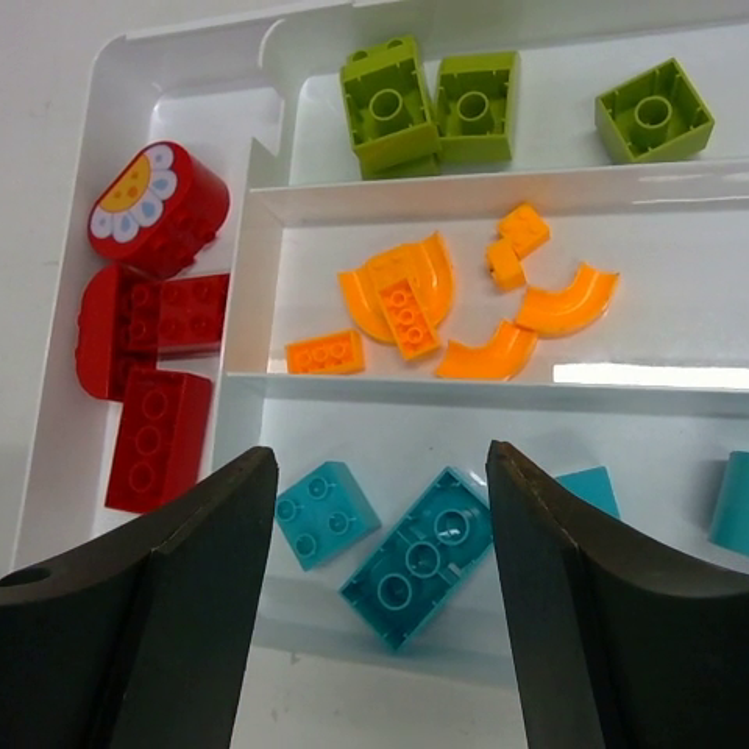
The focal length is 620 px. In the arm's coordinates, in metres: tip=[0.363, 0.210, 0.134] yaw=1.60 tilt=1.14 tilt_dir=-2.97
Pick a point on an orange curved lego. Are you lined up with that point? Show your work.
Orange curved lego: at (498, 359)
Going straight down, the gripper lands at: (456, 482)
Offset right in the picture ≈ 0.015 m
Offset up in the picture ≈ 0.049 m
Picture right, in the arm's axes = (cos(yaw), sin(yaw)) = (cos(1.60), sin(1.60)) = (-0.029, 1.000)
Picture up, in the arm's axes = (-sin(yaw), cos(yaw)) = (-1.000, -0.029)
Move = offset right × picture right + offset up × picture up = 0.015 × (-0.029, 1.000) + 0.049 × (-1.000, -0.029) = (-0.049, 0.014) m
Goal = tip + move = (0.363, 0.210) + (-0.049, 0.014) = (0.314, 0.224) m
Distance to move = √((-0.049)² + 0.014²) = 0.051 m
Lined up (within 0.02 m)? 0.051 ≥ 0.02, so no
